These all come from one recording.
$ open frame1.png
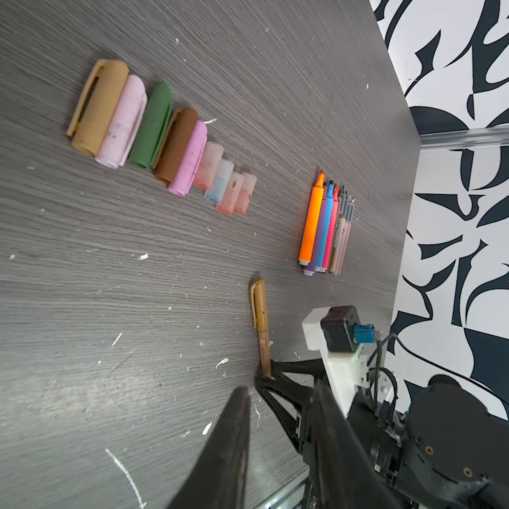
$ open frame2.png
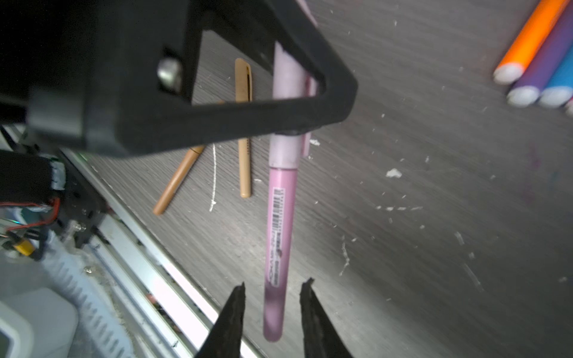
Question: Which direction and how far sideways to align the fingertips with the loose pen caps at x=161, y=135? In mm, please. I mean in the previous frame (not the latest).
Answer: It's 83 mm left.

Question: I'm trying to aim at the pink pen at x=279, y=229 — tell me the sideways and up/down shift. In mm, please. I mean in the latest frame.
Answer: Go 3 mm right and 34 mm up.

